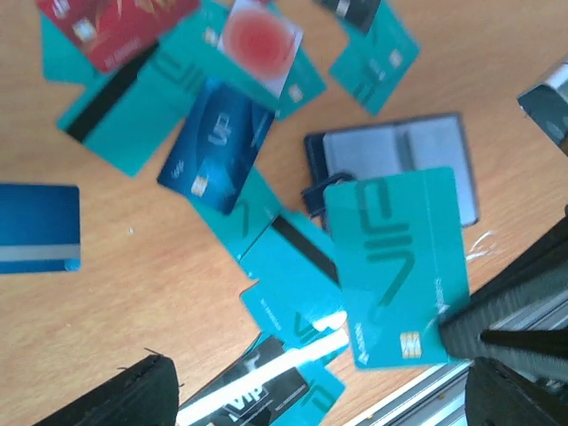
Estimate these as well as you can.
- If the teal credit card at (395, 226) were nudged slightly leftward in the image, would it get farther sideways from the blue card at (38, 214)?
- No
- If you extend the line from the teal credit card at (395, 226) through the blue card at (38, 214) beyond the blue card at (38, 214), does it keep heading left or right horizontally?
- Left
